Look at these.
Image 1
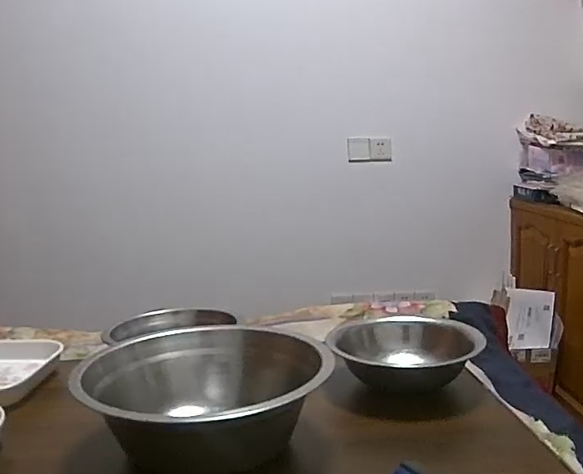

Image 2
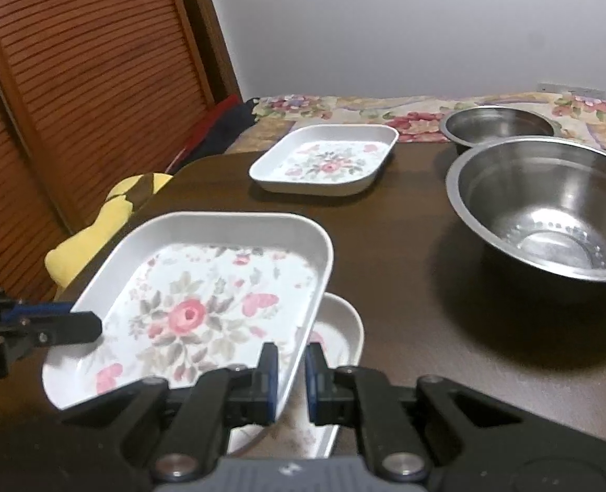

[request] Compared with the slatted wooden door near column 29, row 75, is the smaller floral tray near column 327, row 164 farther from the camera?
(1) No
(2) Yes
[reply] (1) No
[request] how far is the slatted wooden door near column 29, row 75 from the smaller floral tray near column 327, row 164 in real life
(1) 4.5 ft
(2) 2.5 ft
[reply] (2) 2.5 ft
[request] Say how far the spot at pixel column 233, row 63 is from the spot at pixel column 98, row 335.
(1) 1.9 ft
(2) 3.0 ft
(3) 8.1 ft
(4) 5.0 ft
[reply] (3) 8.1 ft
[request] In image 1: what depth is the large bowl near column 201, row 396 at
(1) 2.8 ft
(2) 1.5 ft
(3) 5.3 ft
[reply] (2) 1.5 ft
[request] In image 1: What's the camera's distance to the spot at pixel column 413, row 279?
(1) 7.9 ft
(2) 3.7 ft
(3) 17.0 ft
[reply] (1) 7.9 ft
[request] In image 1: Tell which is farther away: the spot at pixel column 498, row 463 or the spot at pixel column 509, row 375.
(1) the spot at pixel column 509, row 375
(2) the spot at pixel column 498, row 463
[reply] (1) the spot at pixel column 509, row 375
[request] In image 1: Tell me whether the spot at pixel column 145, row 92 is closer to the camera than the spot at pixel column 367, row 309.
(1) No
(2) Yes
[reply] (1) No
